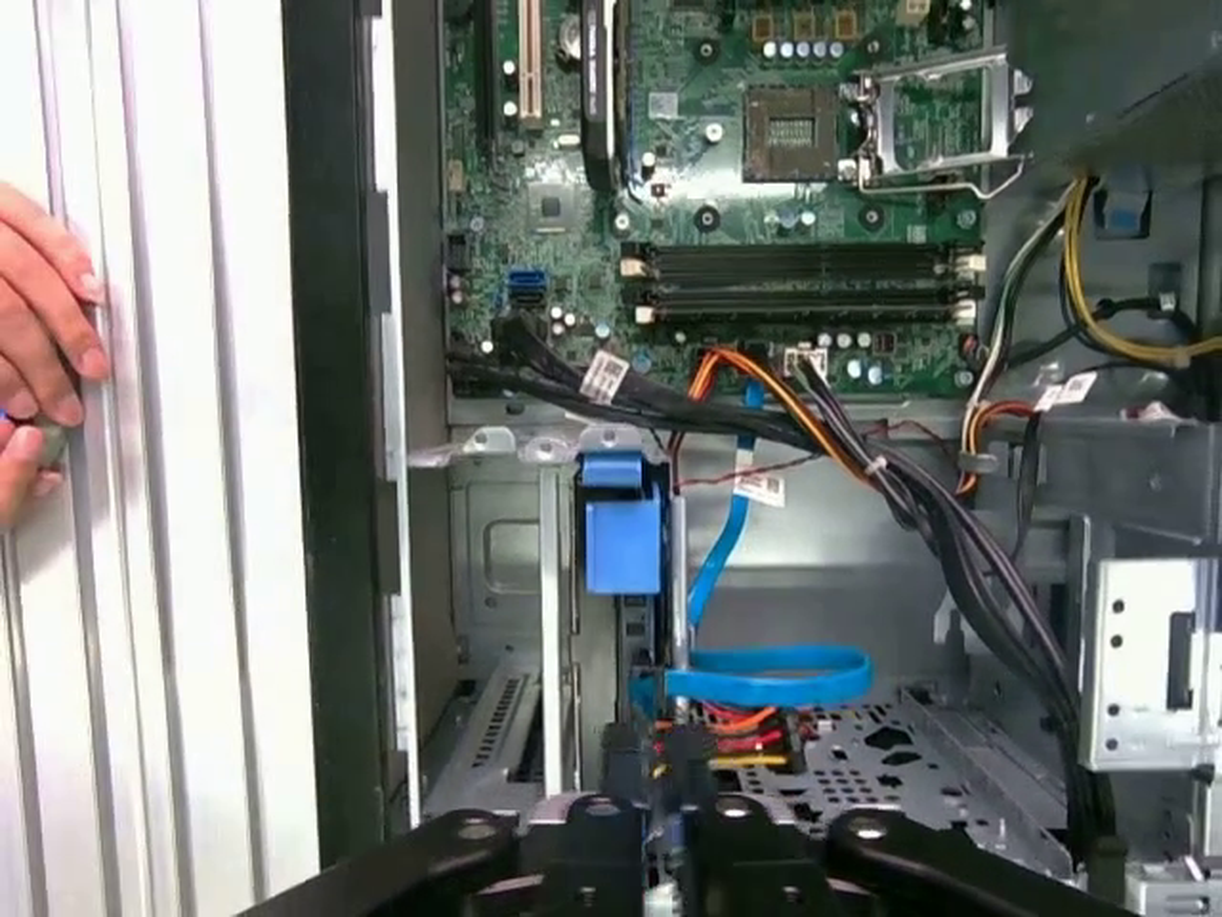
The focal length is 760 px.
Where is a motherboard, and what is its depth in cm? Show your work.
Pixel: (655, 195)
Endpoints: (445, 198), (978, 198)
Size in pixels = 978 − 445 = 533 px
Real size ≈ 24.3 cm
Depth = focal length × real size / size in pixels = 760 × 24.3 / 533 = 34.6 cm
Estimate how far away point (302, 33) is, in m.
0.191
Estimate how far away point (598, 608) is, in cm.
22.3
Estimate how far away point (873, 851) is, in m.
0.104
